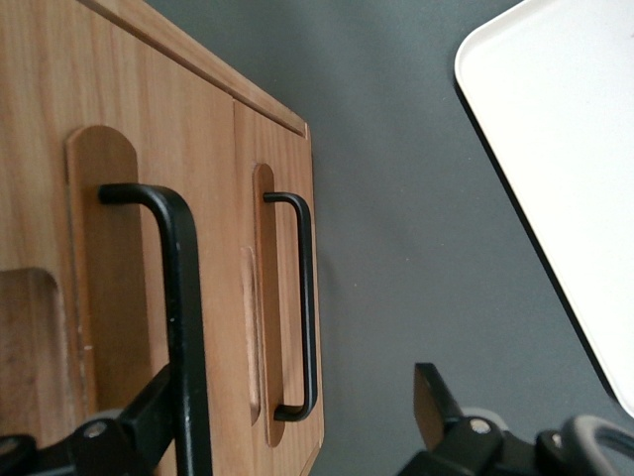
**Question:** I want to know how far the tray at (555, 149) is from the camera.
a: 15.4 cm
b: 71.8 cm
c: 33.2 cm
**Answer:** c: 33.2 cm

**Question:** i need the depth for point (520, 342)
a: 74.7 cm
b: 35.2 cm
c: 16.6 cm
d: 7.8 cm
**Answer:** b: 35.2 cm

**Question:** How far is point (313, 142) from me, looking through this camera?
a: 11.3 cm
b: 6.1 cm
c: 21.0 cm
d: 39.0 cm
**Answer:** d: 39.0 cm

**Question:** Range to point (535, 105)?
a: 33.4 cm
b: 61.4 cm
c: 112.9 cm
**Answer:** a: 33.4 cm

